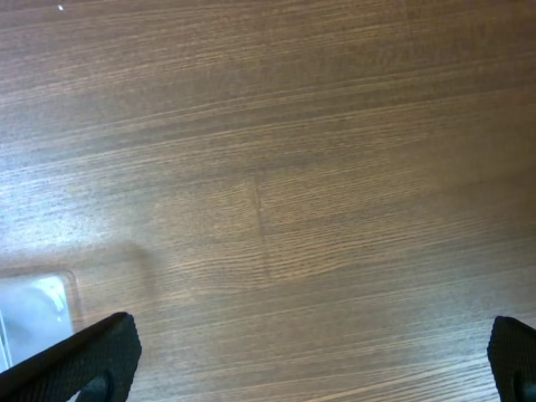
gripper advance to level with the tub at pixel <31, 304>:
18.3 cm
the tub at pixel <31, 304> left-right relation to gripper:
left
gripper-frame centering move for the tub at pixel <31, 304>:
25.9 cm left and 15.1 cm down
